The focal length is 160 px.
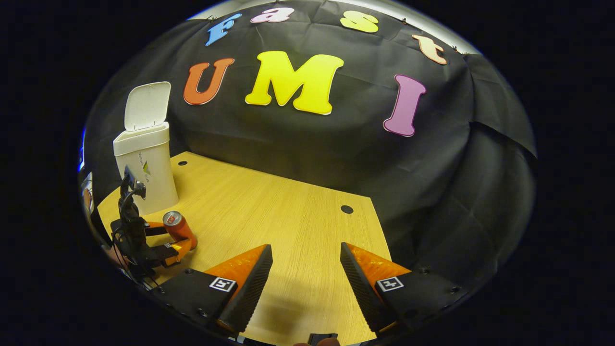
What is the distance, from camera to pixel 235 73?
441 millimetres

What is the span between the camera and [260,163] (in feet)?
2.089

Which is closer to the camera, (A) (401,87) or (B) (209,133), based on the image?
(A) (401,87)

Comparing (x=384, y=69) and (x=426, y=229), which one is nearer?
(x=384, y=69)

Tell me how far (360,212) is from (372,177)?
0.173m

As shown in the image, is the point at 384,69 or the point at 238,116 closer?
the point at 384,69

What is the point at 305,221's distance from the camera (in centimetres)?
47.0

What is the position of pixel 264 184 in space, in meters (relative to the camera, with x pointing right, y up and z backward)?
(-0.181, -0.032, -0.606)

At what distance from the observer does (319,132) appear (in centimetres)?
53.1

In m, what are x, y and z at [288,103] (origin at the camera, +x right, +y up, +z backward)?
(-0.073, 0.300, -0.488)

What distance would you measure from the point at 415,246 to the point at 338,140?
0.710 m

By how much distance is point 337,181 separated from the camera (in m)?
0.640

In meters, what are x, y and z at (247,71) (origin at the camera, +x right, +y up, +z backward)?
(-0.247, 0.482, -0.436)

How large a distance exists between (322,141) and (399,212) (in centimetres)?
56.6

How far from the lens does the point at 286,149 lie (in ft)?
1.923

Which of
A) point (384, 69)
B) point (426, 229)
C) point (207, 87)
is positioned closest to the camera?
point (384, 69)

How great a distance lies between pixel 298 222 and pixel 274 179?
27.5 cm

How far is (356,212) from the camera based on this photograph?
0.562 meters

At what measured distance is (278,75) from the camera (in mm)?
437

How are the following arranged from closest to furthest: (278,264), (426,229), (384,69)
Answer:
(278,264) → (384,69) → (426,229)

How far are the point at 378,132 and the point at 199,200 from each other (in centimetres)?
68.6

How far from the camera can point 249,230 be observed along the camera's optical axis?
382 millimetres

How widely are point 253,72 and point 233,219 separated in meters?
0.607
